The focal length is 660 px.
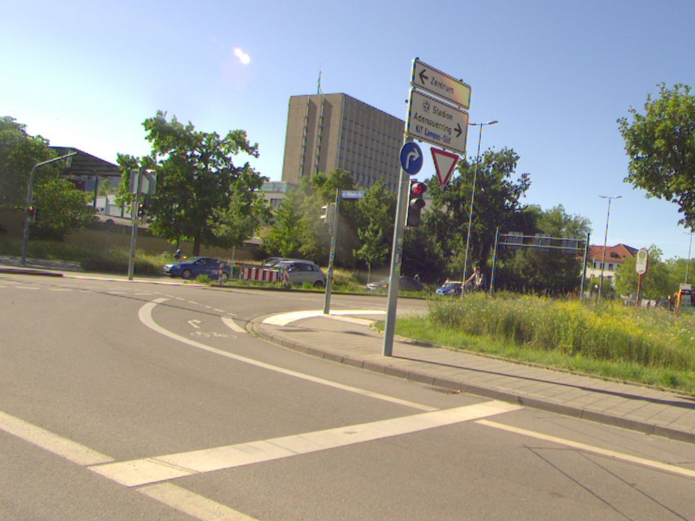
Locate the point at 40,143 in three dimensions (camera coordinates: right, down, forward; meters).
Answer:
(-19.16, -7.10, 46.60)

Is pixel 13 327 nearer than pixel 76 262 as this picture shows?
Yes

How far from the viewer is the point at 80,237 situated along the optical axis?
6099 cm

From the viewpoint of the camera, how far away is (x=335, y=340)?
547 inches

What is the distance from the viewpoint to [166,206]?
53.9 m

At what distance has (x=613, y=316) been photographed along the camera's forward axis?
1487cm

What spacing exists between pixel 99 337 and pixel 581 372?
8.42 meters

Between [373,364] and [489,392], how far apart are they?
236 centimetres

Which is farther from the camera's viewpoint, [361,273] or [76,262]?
[361,273]

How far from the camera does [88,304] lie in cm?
1665

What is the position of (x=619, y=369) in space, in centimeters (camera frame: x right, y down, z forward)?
(505, 194, 1155)

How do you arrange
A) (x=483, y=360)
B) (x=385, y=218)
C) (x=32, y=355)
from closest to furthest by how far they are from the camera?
(x=32, y=355)
(x=483, y=360)
(x=385, y=218)

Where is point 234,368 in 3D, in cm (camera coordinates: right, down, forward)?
(-161, 153, 1004)

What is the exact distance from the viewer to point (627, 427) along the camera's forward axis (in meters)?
8.22

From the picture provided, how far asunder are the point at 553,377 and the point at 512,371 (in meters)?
0.75

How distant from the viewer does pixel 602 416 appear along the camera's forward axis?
848 centimetres

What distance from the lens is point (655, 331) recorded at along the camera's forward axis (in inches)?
563

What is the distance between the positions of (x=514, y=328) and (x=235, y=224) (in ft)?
117

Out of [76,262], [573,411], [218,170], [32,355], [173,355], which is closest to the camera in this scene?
[573,411]

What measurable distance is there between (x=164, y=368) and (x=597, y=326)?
8.55 m

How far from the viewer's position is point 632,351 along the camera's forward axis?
1275cm

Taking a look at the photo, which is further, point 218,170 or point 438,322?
point 218,170

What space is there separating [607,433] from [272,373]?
484 cm
